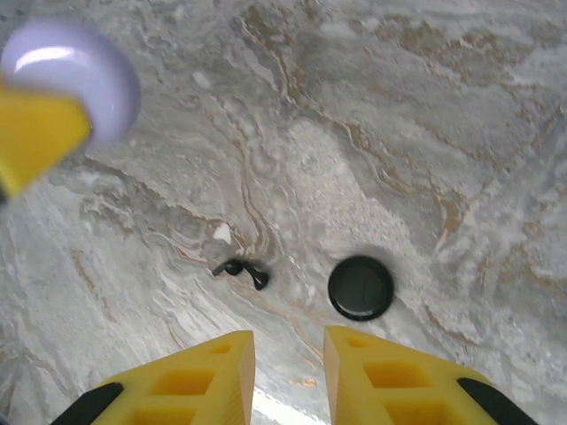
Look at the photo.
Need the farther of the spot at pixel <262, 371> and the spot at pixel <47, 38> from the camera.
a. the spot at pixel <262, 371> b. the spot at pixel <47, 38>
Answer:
a
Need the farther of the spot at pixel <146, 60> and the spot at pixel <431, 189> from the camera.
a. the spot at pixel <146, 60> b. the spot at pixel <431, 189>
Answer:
a
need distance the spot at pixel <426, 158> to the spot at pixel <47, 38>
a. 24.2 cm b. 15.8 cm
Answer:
a
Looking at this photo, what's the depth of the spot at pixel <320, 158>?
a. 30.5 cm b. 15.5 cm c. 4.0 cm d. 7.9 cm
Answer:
a
